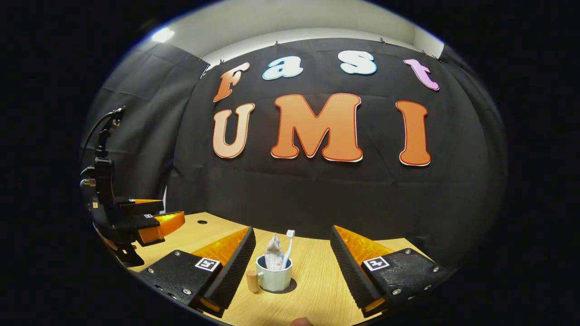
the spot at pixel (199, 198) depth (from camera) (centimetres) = 72.5
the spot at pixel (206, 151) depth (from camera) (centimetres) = 72.3
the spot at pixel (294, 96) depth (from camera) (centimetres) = 55.9
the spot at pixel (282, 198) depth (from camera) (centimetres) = 58.0
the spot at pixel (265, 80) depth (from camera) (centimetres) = 62.6
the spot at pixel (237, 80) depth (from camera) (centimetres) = 69.7
